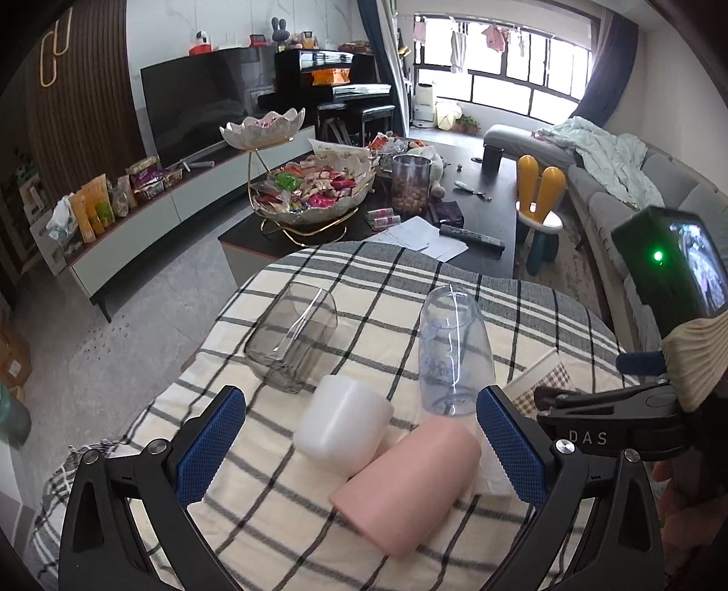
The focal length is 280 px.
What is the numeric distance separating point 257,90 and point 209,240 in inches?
51.09

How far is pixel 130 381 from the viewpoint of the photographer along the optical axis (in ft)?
2.590

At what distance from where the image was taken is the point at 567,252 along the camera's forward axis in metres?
1.257

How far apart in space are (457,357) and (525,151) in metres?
2.210

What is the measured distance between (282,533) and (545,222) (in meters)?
1.309

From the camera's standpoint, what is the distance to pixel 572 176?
4.510ft

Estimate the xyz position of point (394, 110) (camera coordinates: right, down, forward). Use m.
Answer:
(0.372, -2.178, 2.486)

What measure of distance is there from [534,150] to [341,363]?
88.13 inches

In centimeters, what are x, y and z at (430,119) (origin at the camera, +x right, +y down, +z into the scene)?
(108.8, -296.8, 355.9)

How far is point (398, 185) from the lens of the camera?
0.638m

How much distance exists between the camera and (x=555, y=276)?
1.115 m

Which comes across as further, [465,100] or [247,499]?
[465,100]

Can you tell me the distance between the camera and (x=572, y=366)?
264 mm

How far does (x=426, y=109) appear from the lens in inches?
136.24

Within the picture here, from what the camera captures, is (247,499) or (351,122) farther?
(351,122)

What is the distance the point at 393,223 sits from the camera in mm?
628
